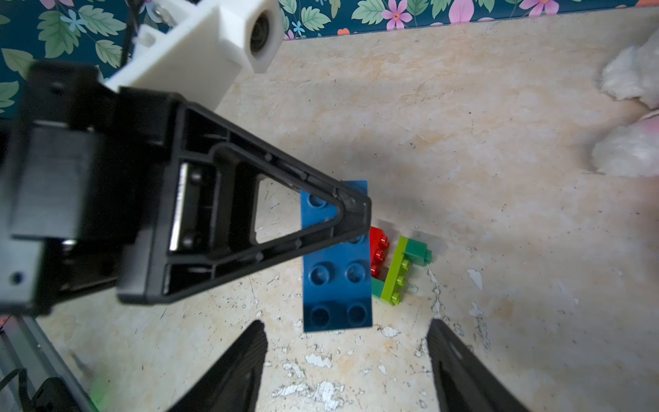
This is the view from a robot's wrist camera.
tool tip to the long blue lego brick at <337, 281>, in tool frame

About 0.2 centimeters to the left, 0.6 centimeters up and 2.0 centimeters forward.

